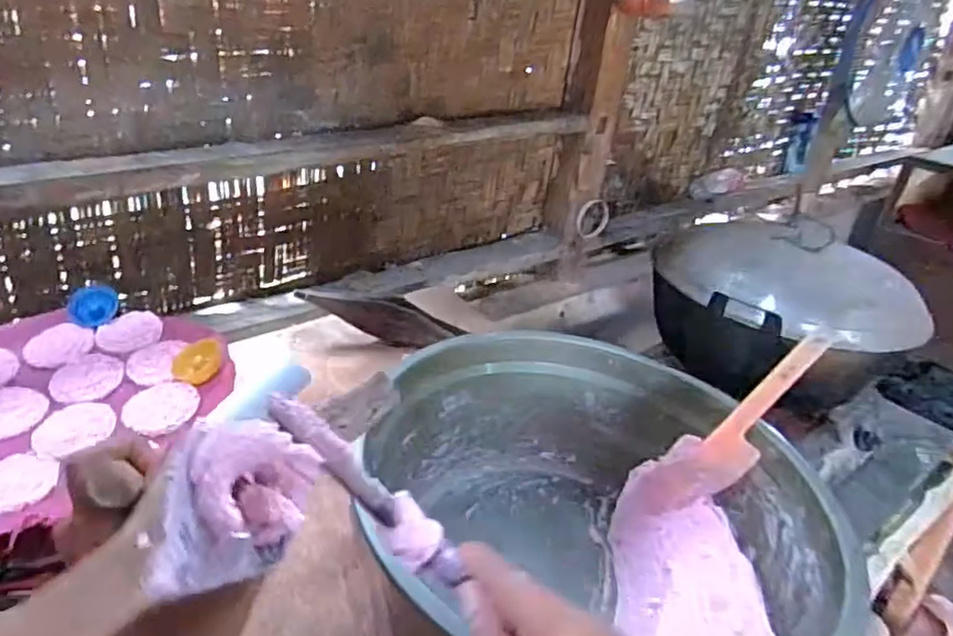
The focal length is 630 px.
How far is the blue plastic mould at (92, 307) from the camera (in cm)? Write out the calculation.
Edges: (65, 307), (119, 307)
Real size ≈ 7.4 cm
Size in pixels = 119 - 65 = 54 px
Distance = focal length * real size / size in pixels = 630 * 7.4 / 54 = 86.3 cm
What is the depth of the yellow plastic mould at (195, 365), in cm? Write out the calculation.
Edges: (172, 361), (223, 361)
Real size ≈ 6.3 cm
Size in pixels = 223 - 172 = 51 px
Distance = focal length * real size / size in pixels = 630 * 6.3 / 51 = 77.8 cm
